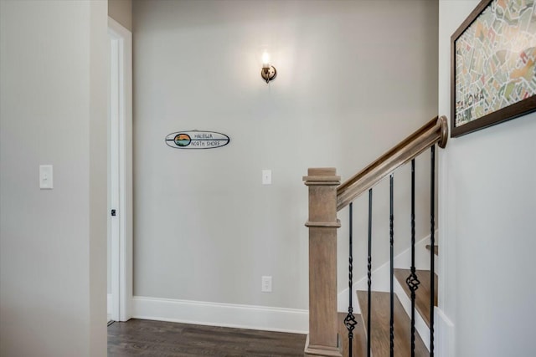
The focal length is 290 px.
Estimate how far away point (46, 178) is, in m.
1.571
